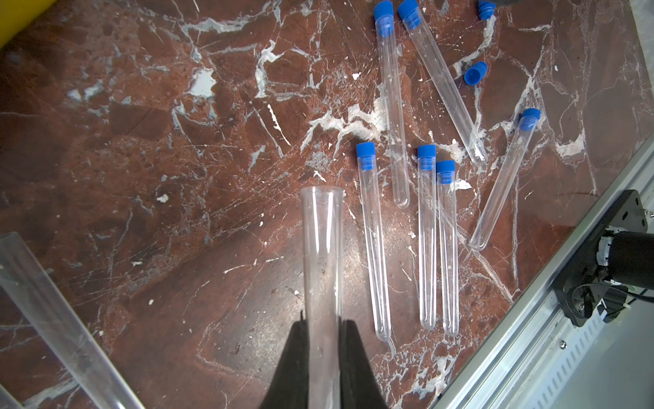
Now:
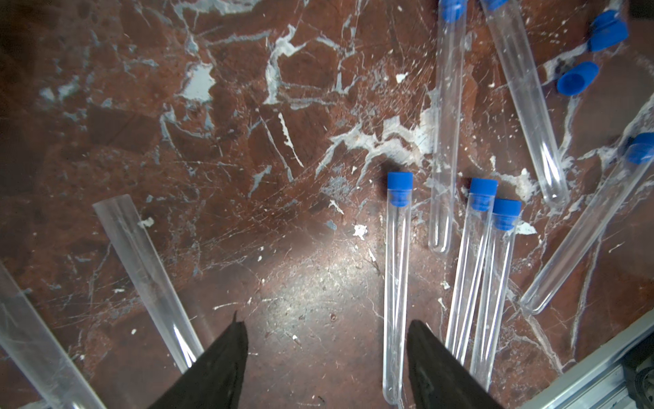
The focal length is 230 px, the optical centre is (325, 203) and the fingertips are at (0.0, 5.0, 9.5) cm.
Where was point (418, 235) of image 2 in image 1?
[385, 194]
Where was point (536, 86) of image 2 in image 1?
[450, 79]
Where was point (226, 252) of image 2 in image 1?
[232, 220]
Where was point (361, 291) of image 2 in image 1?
[346, 245]
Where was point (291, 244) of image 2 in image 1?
[286, 209]
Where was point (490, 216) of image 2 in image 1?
[434, 174]
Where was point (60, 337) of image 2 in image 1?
[80, 314]
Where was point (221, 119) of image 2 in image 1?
[222, 110]
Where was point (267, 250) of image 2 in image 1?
[267, 216]
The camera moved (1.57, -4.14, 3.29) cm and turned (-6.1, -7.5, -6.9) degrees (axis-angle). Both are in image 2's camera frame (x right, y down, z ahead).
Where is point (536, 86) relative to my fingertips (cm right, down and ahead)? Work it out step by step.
Match in image 1: (450, 79)
Lens distortion: small, but non-square pixels can throw off triangulation
Depth by eye ≈ 15.4 cm
Right of the camera ≈ 14.2 cm
Down from the camera ≈ -7.4 cm
Offset = (right, down, depth) - fingertips = (14.2, -7.4, 15.4) - (0.0, 5.0, 9.5) = (14.2, -12.4, 5.9) cm
Would the fingertips close on that exact spot? no
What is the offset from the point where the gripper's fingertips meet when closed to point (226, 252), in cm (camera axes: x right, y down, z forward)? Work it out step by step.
Match in image 1: (232, 220)
Lens distortion: small
Without the rotation = (232, 220) rotated by (6.1, 7.5, 6.9) degrees = (266, 186)
Disparity in y = 186 - 252 = -66 px
Pixels from centre = 186 - 203 = -17 px
Depth = (focal length * move down - pixels from centre * move ahead) / disparity = (230 * (-4.14) - (-17) * 3.29) / (-66) = (-952.2 - (-55.93)) / (-66) = -896.27 / (-66) = 13.6 cm
Right of the camera ≈ -5.9 cm
Down from the camera ≈ 2.7 cm
Offset = (right, down, depth) - fingertips = (-5.9, 2.7, 13.6) - (0.0, 5.0, 9.5) = (-5.9, -2.3, 4.1) cm
Would the fingertips close on that exact spot? no
